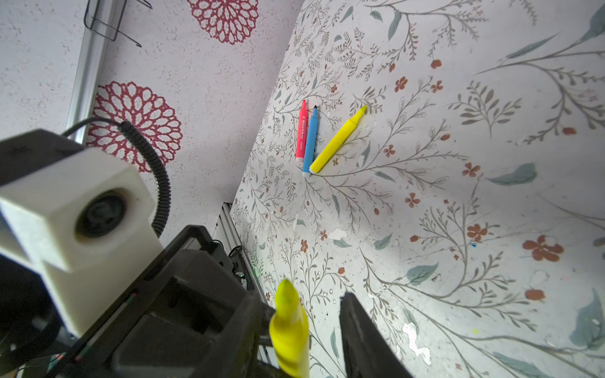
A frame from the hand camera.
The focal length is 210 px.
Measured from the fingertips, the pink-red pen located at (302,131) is 13.0 inches away.
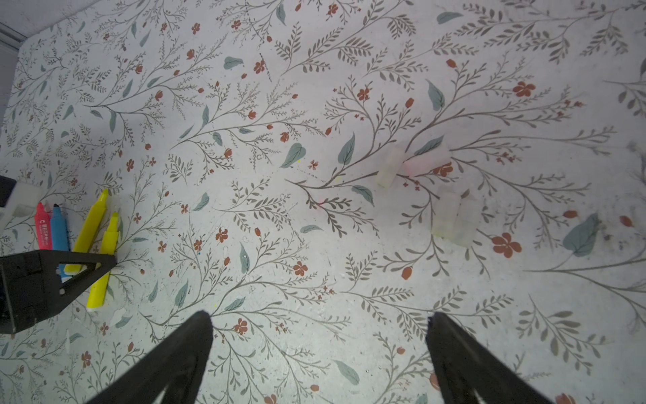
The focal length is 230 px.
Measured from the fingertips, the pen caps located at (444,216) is 5.9 inches away.
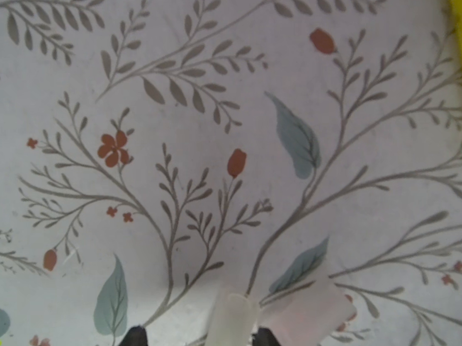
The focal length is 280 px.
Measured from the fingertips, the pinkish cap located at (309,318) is 1.9 inches away.
